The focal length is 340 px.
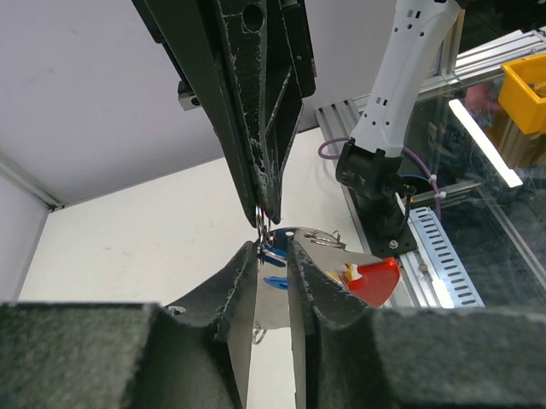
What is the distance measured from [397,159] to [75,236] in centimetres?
69.8

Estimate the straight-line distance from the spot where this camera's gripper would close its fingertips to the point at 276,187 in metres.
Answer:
0.027

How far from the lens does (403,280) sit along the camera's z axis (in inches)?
19.52

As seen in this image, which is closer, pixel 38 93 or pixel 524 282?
pixel 524 282

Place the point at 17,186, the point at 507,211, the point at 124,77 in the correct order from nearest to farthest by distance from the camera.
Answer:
the point at 507,211
the point at 124,77
the point at 17,186

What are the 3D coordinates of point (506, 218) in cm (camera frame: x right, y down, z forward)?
(35.5, 1.6, 50.4)

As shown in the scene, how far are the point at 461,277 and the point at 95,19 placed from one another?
703mm

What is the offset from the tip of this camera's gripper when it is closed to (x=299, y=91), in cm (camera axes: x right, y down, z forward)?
(1.4, -8.0, 2.9)

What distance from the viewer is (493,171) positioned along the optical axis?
0.556m

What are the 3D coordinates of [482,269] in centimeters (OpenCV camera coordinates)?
(29.7, 8.8, 47.1)

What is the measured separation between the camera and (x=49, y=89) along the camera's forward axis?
0.636 metres

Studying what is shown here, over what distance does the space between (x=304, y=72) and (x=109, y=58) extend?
56.5 cm

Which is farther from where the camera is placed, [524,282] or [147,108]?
[147,108]

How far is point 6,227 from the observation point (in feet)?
2.449

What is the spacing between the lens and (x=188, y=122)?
73.1 centimetres

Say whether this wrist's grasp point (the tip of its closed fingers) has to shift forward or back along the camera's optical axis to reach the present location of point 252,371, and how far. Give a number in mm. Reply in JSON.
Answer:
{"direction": "forward", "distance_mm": 328}

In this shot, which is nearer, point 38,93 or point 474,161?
point 474,161

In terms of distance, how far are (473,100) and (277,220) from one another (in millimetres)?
682

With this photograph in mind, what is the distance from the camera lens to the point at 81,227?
766 millimetres

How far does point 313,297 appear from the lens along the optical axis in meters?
0.084

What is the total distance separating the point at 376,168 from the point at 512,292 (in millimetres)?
247

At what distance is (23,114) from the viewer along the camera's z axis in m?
0.675

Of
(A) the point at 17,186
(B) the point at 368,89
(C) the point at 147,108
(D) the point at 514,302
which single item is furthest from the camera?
(A) the point at 17,186

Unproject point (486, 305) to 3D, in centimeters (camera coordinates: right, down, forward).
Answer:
(28.6, 13.1, 44.4)

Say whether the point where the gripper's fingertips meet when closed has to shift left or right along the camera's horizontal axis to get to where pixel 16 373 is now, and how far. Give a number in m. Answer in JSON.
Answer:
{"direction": "left", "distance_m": 0.024}

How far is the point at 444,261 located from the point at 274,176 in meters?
0.438

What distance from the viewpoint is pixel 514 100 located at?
580mm
